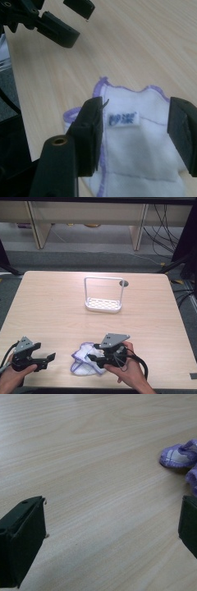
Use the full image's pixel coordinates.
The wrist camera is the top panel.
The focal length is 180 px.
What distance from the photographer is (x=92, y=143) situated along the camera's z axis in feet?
0.25

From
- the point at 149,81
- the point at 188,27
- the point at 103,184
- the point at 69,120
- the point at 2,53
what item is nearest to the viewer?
the point at 103,184

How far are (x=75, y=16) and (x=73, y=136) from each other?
1.011ft

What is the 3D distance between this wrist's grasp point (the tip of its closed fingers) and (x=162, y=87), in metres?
0.12

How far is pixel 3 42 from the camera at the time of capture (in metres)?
1.21

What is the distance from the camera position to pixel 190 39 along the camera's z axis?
26.2 centimetres

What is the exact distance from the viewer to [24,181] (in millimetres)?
65

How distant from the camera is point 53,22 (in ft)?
0.63

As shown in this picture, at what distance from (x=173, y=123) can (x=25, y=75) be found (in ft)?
0.74

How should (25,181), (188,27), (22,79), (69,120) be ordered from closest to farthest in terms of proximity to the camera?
(25,181) → (69,120) → (22,79) → (188,27)

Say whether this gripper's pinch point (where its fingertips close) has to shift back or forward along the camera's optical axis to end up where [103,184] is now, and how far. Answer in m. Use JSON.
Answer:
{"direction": "forward", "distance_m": 0.049}

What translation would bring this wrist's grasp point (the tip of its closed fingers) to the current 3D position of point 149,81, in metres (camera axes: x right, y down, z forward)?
(0.045, -0.028, 0.116)

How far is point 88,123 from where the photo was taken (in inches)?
2.97

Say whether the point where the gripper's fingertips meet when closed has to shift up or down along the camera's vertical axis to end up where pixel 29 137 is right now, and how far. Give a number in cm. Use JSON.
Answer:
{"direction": "down", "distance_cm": 3.6}

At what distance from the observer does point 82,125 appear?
0.247ft

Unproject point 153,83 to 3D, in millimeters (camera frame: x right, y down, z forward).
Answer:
(71, -20, 225)

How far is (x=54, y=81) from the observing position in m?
0.25

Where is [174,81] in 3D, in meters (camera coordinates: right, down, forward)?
(0.098, -0.022, 0.221)

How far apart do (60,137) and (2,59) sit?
1.36 meters

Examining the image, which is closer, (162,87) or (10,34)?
(162,87)

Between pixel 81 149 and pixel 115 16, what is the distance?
0.30m

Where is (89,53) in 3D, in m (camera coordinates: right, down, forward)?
(-0.013, -0.068, 0.272)

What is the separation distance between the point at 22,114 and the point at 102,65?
12.0 cm

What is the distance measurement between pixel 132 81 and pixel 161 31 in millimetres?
117

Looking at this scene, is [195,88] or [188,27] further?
[188,27]

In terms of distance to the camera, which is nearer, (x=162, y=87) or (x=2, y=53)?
(x=162, y=87)

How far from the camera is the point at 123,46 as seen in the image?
0.27m
